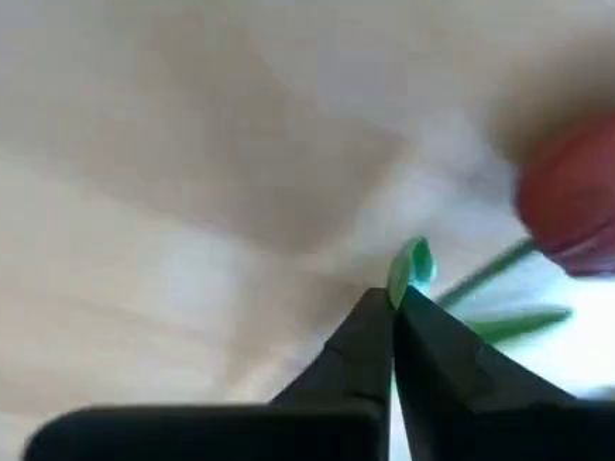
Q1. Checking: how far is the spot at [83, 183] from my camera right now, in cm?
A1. 11.5 cm

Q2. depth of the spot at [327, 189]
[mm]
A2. 112 mm

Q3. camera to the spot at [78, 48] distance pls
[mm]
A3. 92 mm

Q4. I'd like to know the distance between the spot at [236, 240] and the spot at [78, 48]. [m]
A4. 0.057 m

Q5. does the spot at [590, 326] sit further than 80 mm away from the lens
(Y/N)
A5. Y

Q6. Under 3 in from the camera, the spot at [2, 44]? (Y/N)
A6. N

